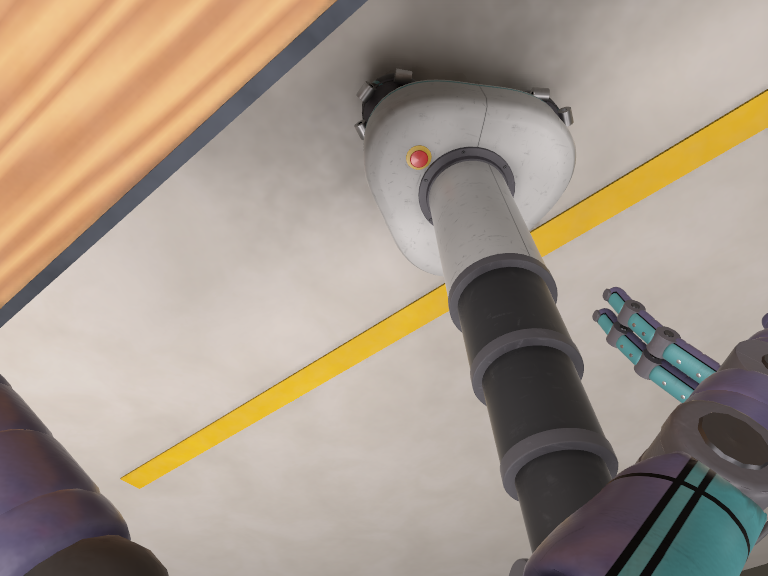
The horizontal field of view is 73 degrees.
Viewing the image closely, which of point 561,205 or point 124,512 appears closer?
point 561,205

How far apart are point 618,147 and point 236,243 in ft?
3.239

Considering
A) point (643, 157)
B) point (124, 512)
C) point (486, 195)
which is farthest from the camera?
point (124, 512)

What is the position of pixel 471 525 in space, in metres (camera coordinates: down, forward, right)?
(1.059, 2.297, 0.390)

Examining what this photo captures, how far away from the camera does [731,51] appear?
1108 millimetres

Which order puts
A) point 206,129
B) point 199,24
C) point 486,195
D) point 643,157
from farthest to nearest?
point 643,157
point 486,195
point 206,129
point 199,24

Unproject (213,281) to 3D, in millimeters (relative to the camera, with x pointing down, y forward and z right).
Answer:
(-18, 1443, -478)

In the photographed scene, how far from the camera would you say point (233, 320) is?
60.31 inches

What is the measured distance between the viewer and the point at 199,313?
4.961ft

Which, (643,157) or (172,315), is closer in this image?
(643,157)

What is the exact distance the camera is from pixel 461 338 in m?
1.601

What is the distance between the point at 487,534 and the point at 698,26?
210.9 centimetres

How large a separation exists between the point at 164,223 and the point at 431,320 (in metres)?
0.785

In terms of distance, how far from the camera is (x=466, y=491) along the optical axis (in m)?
2.128

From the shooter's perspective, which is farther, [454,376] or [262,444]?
[262,444]

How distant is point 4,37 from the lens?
0.942 ft

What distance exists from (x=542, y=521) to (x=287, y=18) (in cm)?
43.9

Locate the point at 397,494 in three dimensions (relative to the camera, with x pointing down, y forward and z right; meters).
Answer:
(0.853, 2.128, 0.056)

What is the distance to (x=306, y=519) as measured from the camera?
222.9 cm

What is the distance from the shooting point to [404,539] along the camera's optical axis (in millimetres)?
2358

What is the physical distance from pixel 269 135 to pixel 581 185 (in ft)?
2.536

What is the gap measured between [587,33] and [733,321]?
1043mm

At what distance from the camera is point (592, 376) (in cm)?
172.2
